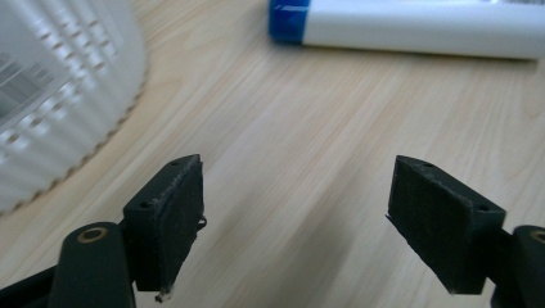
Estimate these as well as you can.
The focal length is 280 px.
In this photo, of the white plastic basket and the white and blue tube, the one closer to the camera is the white plastic basket.
